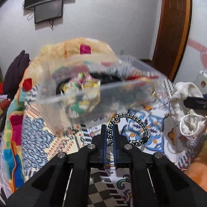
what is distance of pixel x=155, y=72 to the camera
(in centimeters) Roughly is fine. Approximately 21 cm.
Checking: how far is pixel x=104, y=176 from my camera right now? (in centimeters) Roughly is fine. Approximately 11 cm.
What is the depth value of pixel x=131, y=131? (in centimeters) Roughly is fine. Approximately 17 cm.
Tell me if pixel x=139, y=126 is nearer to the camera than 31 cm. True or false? True.
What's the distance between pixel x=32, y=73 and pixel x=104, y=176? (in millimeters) Approximately 662 mm.
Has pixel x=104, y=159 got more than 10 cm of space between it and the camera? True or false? False.
